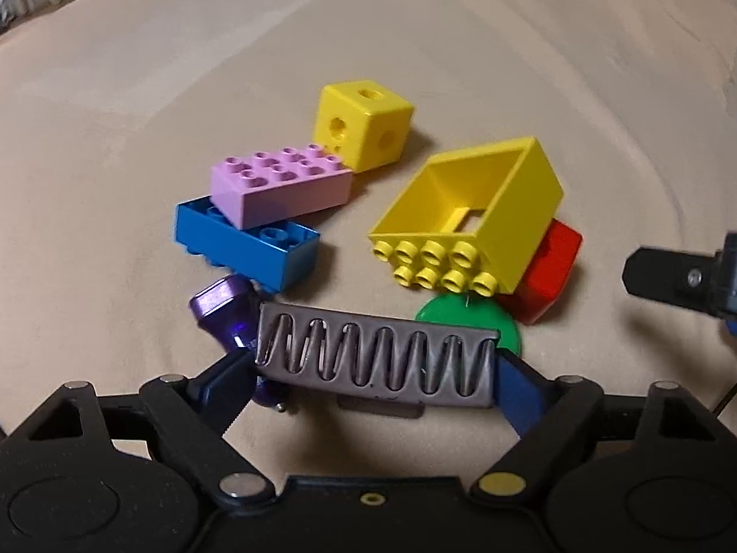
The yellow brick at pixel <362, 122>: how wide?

about 4.9 centimetres

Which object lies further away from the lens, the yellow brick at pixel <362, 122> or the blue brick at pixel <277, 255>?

the yellow brick

